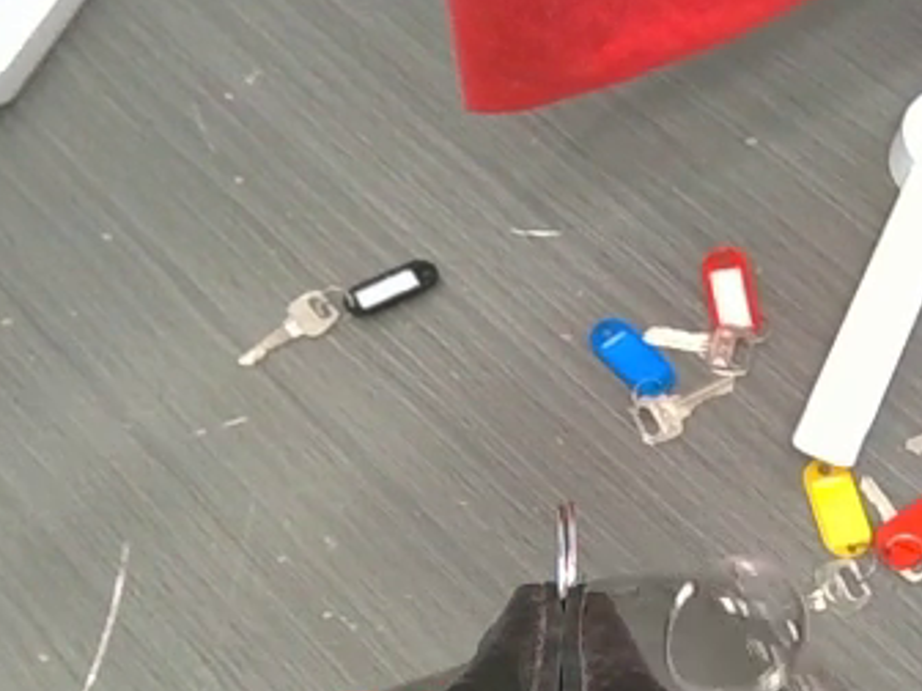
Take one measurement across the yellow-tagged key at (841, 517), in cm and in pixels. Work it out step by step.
Physical span ≈ 4.4 cm
Opposite edges: (824, 464), (854, 555)
Span in pixels = √((854 − 824)² + (555 − 464)²) = 96 px
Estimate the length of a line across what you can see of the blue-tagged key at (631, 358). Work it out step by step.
Physical span ≈ 4.8 cm
Opposite edges: (597, 324), (667, 394)
Span in pixels = √((667 − 597)² + (394 − 324)²) = 99 px
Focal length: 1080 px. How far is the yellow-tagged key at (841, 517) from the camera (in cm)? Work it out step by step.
Distance = focal length × physical span ÷ span in pixels = 1080 × 4.4 ÷ 96 = 49.5 cm
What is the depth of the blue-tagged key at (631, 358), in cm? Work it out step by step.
Distance = focal length × physical span ÷ span in pixels = 1080 × 4.8 ÷ 99 = 52.4 cm
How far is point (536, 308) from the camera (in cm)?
52.4
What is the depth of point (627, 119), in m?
0.561
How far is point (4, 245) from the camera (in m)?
0.550
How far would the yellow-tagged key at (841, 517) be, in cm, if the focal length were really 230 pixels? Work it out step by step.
Distance = focal length × physical span ÷ span in pixels = 230 × 4.4 ÷ 96 = 10.5 cm
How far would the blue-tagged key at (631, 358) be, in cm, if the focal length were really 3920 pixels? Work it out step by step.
Distance = focal length × physical span ÷ span in pixels = 3920 × 4.8 ÷ 99 = 190.1 cm
